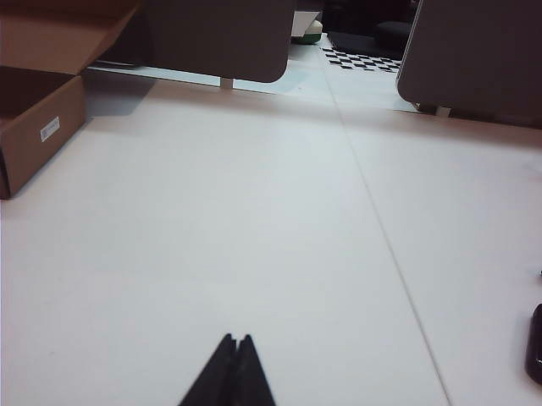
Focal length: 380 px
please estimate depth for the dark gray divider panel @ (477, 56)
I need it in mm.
Approx. 654 mm.

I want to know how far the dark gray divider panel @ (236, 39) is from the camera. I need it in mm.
Approx. 638 mm.

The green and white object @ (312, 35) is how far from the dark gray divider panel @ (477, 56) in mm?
Approx. 546 mm.

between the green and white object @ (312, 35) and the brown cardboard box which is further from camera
The green and white object.

